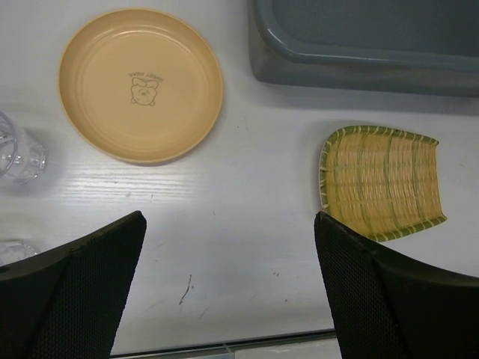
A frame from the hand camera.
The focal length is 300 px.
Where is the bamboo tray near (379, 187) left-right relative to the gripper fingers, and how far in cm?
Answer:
right 21.9
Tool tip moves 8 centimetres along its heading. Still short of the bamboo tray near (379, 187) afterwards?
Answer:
yep
